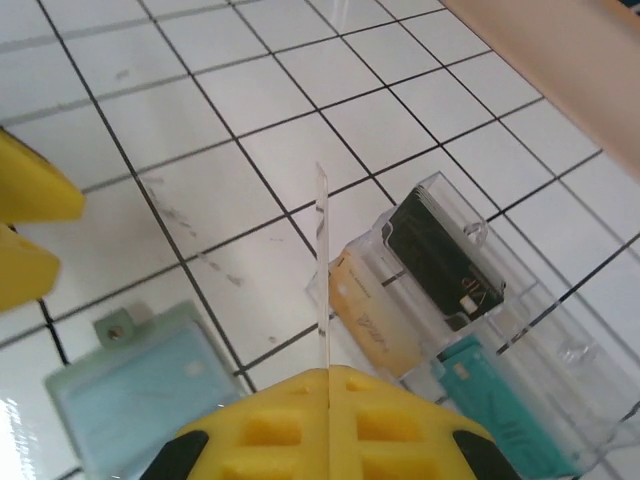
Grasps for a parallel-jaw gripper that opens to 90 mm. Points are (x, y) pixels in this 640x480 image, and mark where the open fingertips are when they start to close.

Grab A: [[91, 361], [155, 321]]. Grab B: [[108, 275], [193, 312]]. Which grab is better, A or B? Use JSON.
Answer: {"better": "A", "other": "misses"}

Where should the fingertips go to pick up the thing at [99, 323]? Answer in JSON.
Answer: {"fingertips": [[90, 352], [151, 319]]}

